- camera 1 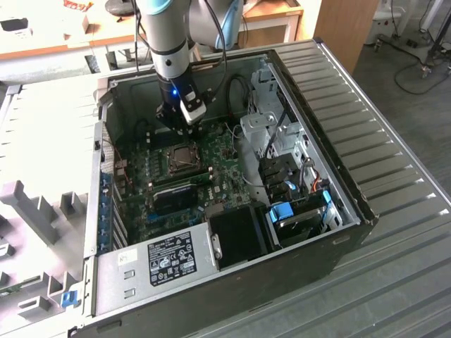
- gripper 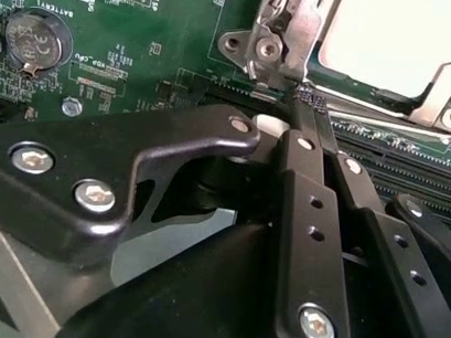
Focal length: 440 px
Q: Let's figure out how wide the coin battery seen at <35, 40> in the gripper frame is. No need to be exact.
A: Approximately 24 mm.
